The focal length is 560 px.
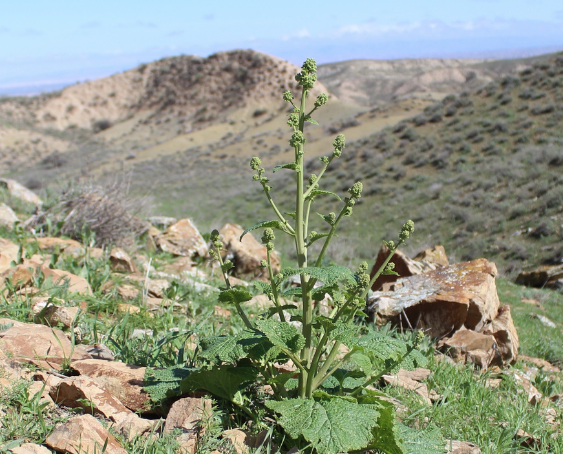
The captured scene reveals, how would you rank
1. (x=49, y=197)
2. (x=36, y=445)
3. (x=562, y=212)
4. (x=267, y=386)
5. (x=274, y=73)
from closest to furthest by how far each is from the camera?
(x=36, y=445), (x=267, y=386), (x=49, y=197), (x=562, y=212), (x=274, y=73)

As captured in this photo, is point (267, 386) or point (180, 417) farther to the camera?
point (267, 386)

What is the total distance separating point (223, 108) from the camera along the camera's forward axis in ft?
176

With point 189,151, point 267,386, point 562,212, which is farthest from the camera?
point 189,151

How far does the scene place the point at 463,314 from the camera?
14.6ft

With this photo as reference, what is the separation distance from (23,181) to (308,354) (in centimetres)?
3269

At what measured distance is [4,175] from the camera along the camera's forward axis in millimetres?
39113

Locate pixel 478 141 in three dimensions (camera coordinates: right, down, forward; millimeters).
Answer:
(7270, -3156, 20463)

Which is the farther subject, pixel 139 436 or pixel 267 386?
pixel 267 386

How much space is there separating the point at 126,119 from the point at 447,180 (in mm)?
47287

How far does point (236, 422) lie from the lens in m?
2.43

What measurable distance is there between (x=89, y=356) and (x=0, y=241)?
2190 millimetres

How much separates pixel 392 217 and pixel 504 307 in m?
11.9

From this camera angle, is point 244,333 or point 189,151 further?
point 189,151

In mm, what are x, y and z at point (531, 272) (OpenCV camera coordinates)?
(4860, 879, 10719)

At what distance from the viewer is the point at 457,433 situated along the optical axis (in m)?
2.61

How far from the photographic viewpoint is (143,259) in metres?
5.63

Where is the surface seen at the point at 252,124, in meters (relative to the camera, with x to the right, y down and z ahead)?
(-2.46, -8.75, 48.24)

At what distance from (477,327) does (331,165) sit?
22497 mm

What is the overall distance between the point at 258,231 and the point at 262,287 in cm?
808

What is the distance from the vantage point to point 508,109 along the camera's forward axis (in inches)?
875

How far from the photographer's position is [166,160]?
4117cm

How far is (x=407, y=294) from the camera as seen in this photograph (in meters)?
4.78
